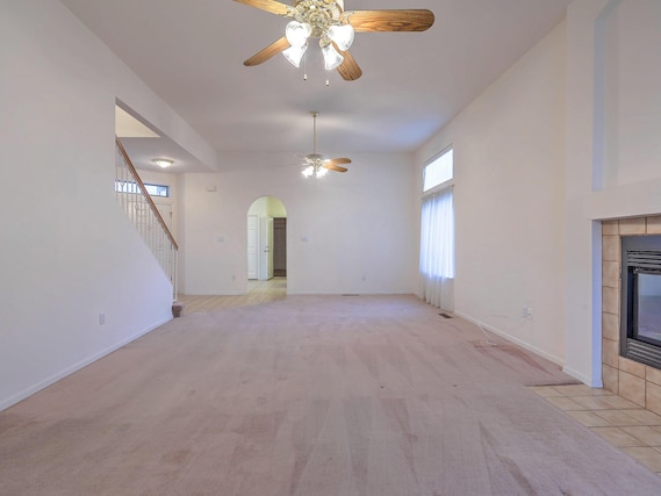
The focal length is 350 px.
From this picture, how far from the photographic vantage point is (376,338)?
4.15 meters

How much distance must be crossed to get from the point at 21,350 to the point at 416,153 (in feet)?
23.7

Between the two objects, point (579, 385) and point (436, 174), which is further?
point (436, 174)

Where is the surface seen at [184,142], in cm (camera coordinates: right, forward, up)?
(-238, 564, 172)

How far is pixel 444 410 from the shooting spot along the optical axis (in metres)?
2.37

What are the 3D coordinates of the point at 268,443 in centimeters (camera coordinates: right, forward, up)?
(-35, 196, -109)

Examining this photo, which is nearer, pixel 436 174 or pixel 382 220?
pixel 436 174

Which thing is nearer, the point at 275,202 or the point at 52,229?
the point at 52,229

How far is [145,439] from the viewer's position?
1962 millimetres

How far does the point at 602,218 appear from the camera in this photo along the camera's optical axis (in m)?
2.70

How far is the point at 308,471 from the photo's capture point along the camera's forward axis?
173 cm

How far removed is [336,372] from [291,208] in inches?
204

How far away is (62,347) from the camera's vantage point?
9.24 feet

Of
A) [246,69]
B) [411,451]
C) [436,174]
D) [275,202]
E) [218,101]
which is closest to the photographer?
[411,451]

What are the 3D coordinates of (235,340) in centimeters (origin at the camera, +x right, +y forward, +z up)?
(-111, 405, -107)

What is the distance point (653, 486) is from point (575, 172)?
2.18m

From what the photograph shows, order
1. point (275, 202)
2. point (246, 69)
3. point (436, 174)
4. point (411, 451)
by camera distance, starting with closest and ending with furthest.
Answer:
point (411, 451) < point (246, 69) < point (436, 174) < point (275, 202)

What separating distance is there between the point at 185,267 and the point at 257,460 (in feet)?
21.7

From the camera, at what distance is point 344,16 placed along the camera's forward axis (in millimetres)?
2231

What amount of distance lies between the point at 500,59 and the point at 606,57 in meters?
1.26

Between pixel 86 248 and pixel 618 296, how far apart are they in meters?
4.35

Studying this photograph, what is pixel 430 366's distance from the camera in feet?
10.6

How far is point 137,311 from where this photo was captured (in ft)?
13.5
